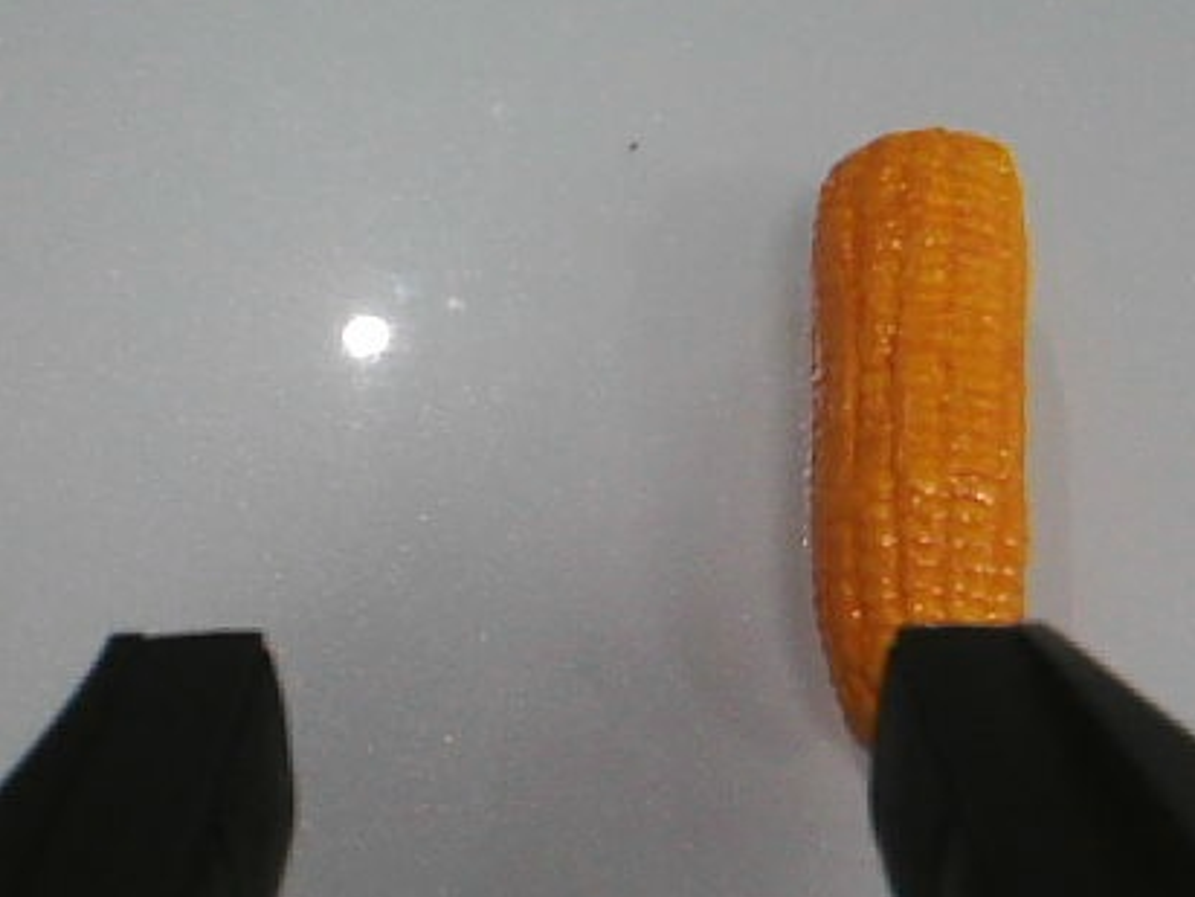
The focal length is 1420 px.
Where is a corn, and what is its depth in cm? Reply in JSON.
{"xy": [923, 419], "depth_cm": 27.2}
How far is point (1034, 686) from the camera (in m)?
0.102
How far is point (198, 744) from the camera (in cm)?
9.7
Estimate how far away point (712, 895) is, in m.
0.272
